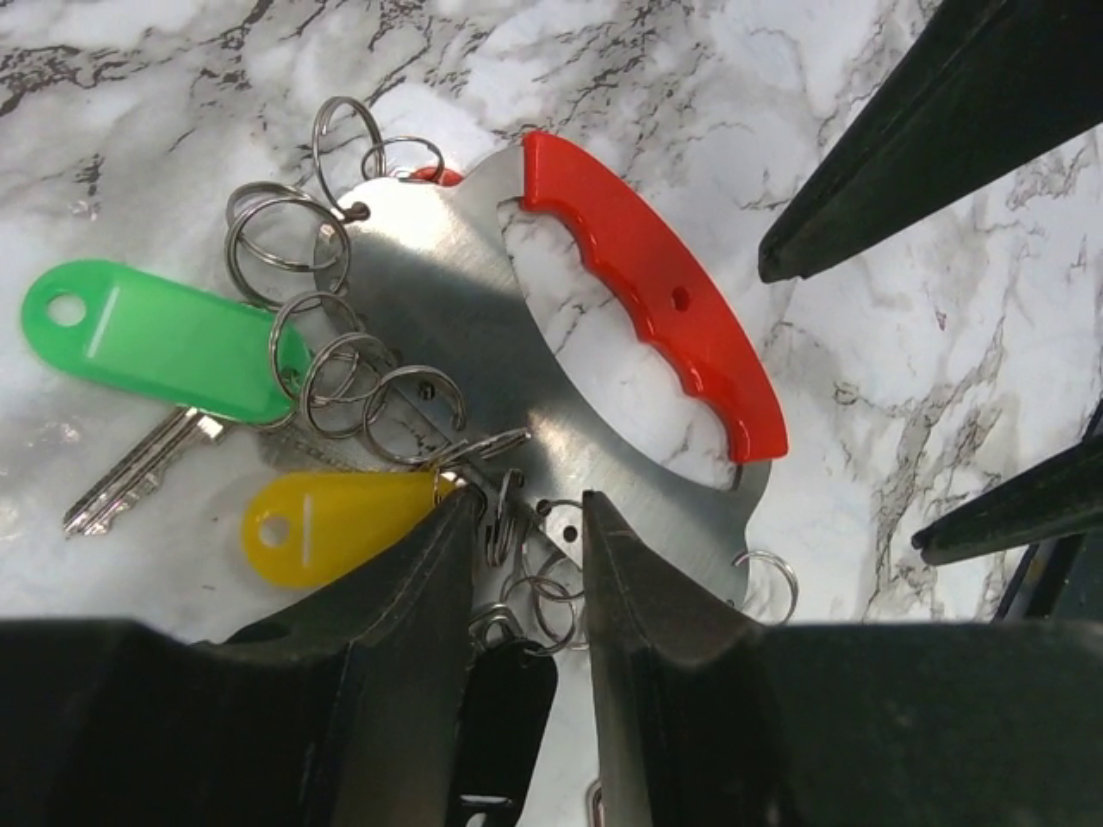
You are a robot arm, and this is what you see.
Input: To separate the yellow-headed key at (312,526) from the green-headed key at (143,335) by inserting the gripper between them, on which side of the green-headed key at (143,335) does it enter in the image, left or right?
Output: Right.
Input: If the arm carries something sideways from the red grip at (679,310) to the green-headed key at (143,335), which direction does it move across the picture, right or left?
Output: Left.
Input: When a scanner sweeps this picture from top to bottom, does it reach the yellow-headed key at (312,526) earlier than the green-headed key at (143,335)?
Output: No.
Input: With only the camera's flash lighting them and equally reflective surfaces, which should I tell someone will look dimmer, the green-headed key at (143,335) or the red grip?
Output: The red grip.
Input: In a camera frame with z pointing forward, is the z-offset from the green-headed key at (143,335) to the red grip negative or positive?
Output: Positive.
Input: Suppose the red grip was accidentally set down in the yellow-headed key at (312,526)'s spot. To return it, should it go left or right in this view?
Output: Right.
